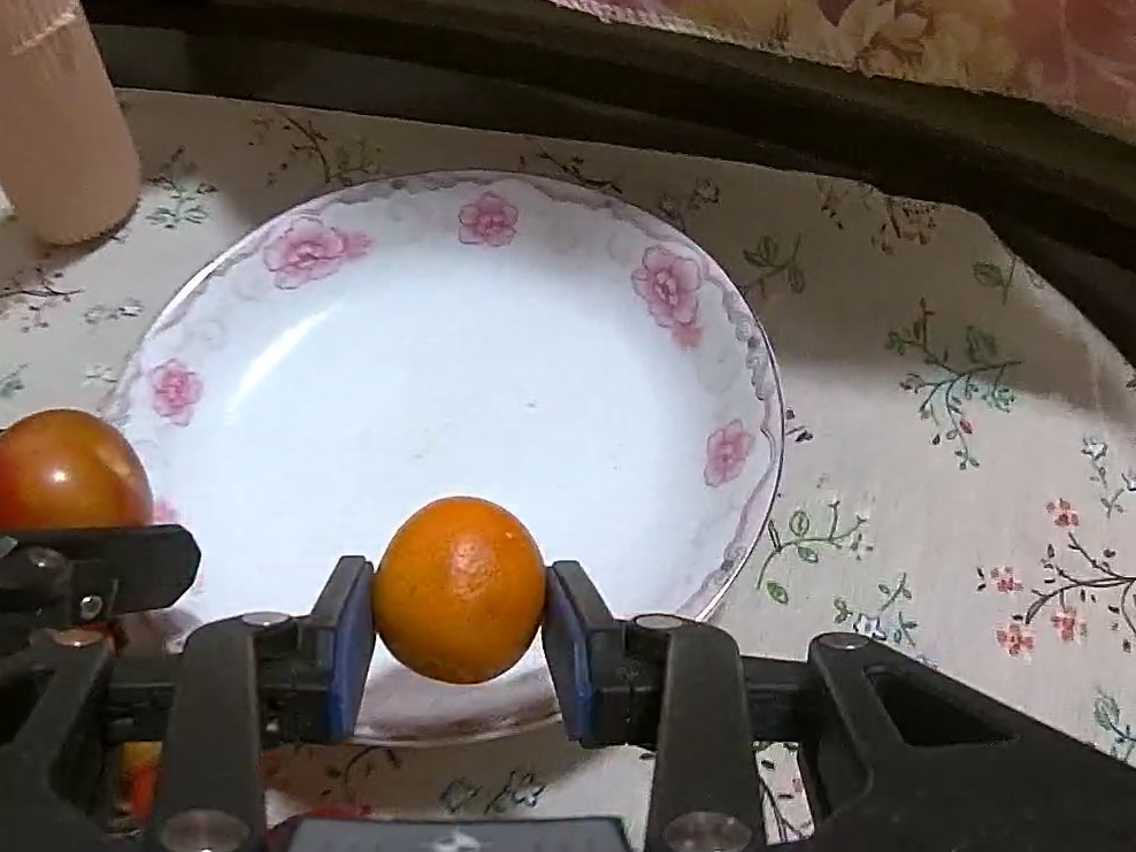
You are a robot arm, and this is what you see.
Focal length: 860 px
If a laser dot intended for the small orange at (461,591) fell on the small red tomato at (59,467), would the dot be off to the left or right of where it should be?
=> left
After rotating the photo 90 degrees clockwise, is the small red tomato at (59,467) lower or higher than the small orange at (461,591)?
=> higher
